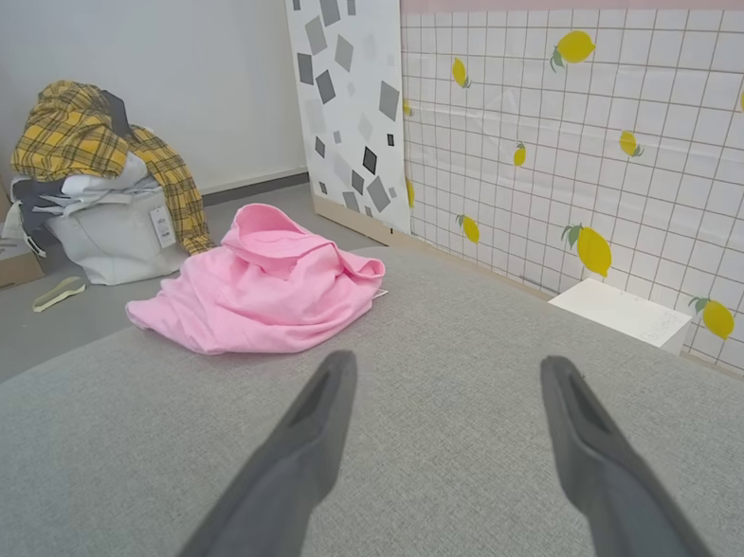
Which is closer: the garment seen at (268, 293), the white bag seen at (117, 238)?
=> the garment
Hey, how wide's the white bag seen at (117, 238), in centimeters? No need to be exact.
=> about 29 centimeters
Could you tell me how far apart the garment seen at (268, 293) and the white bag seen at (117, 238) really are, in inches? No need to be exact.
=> about 44 inches
